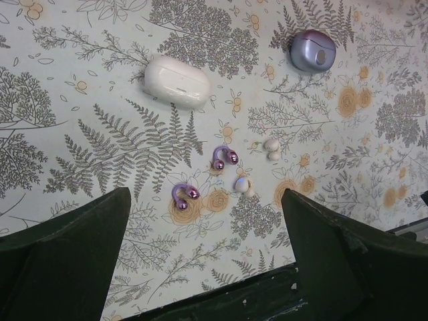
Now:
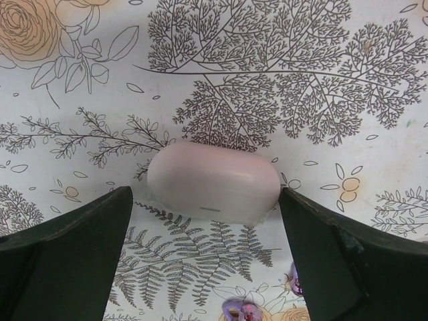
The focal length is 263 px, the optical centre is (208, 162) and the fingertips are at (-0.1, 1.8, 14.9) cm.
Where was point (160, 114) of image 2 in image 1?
[151, 45]
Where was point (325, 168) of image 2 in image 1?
[226, 90]
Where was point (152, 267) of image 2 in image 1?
[127, 154]
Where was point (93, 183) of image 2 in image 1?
[100, 81]
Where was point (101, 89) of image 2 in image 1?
[121, 23]
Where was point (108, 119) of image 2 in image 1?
[121, 41]
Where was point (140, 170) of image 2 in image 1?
[133, 76]
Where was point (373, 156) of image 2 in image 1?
[244, 87]
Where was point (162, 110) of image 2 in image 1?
[152, 43]
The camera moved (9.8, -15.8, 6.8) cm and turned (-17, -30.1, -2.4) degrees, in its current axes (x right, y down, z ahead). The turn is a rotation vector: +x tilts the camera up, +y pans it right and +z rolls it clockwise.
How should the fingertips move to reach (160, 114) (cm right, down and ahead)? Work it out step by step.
Same point in image 1: (151, 45)
Lens distortion: small
Corrected for the turn = (151, 45) rotated by (17, 30.1, 2.4) degrees = (305, -74)
Shift in y = -74 − 114 = -188 px
Pixels from centre = -74 − 162 = -236 px
Depth = (focal length × move down − pixels from centre × move ahead) ÷ shift = (263 × (-15.8) − (-236) × 6.8) ÷ (-188) = (-4155.4 − (-1604.8)) ÷ (-188) = -2550.6 ÷ (-188) = 13.6 cm
Right of the camera = (x − centre x) × depth ÷ focal length = (160 − 208) × 13.6 ÷ 263 = -2.5 cm
Down from the camera = (y − centre y) × depth ÷ focal length = (114 − 162) × 13.6 ÷ 263 = -2.5 cm
Offset = (right, down, depth) − fingertips = (-2.5, -2.5, 13.6) − (-0.1, 1.8, 14.9) = (-2.4, -4.3, -1.3) cm
Would closing now pinch that exact spot? no
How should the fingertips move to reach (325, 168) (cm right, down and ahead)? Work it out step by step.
Same point in image 1: (226, 90)
Lens distortion: small
Corrected for the turn = (226, 90) rotated by (17, 30.1, 2.4) degrees = (411, -31)
Shift in y = -31 − 168 = -199 px
Pixels from centre = -31 − 162 = -193 px
Depth = (focal length × move down − pixels from centre × move ahead) ÷ shift = (263 × (-15.8) − (-193) × 6.8) ÷ (-199) = (-4155.4 − (-1312.4)) ÷ (-199) = -2843 ÷ (-199) = 14.3 cm
Right of the camera = (x − centre x) × depth ÷ focal length = (325 − 208) × 14.3 ÷ 263 = 6.4 cm
Down from the camera = (y − centre y) × depth ÷ focal length = (168 − 162) × 14.3 ÷ 263 = 0.3 cm
Offset = (right, down, depth) − fingertips = (6.4, 0.3, 14.3) − (-0.1, 1.8, 14.9) = (6.5, -1.5, -0.6) cm
Would closing now pinch that exact spot? no
